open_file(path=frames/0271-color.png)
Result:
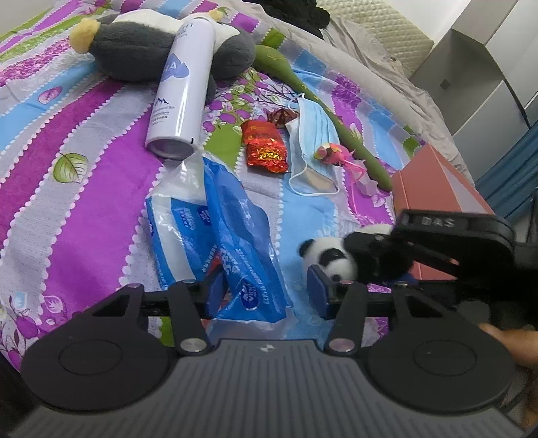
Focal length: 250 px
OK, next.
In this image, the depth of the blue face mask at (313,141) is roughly 360 millimeters.
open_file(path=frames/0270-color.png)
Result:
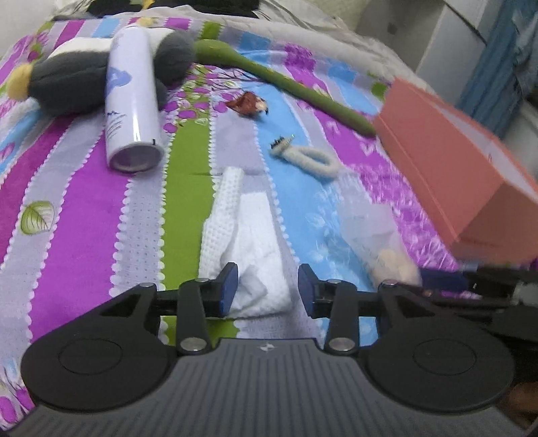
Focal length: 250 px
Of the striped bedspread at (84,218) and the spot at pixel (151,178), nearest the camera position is the striped bedspread at (84,218).
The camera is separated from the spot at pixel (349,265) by 204 millimeters.
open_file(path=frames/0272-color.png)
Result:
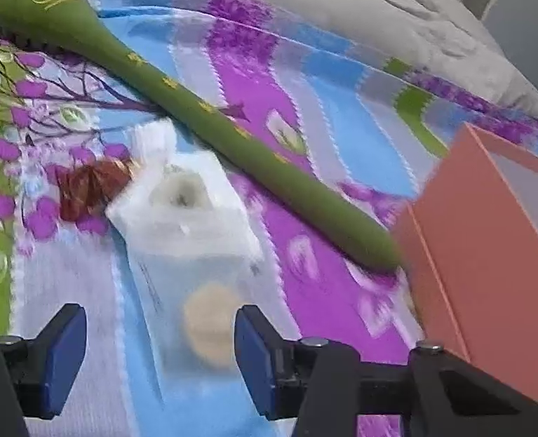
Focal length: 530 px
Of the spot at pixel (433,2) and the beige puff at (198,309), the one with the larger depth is the spot at pixel (433,2).
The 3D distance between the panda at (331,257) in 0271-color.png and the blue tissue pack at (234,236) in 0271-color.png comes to 94 millimeters.
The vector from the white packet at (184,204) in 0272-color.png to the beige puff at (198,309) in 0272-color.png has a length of 73 millimeters.
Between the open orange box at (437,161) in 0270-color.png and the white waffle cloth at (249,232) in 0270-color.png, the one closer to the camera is the white waffle cloth.
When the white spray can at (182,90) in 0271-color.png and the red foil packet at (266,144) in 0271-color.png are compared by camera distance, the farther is the red foil packet.
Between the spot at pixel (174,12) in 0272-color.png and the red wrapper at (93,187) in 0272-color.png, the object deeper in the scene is the spot at pixel (174,12) in 0272-color.png.
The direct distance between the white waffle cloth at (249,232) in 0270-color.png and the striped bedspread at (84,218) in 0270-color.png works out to 137 millimeters.
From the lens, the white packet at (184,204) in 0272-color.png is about 321 millimeters away.
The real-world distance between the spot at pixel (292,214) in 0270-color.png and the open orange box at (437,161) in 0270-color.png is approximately 207 millimeters.
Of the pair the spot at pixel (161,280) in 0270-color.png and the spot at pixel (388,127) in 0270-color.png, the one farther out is the spot at pixel (388,127) in 0270-color.png.
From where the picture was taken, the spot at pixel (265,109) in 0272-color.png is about 484 millimeters away.
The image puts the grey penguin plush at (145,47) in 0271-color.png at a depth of 245 millimeters.
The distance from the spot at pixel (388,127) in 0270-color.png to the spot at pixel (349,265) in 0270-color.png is 304 millimeters.
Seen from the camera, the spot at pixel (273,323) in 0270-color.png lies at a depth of 156 millimeters.
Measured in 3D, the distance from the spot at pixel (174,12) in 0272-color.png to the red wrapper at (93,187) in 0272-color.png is 278 millimeters.
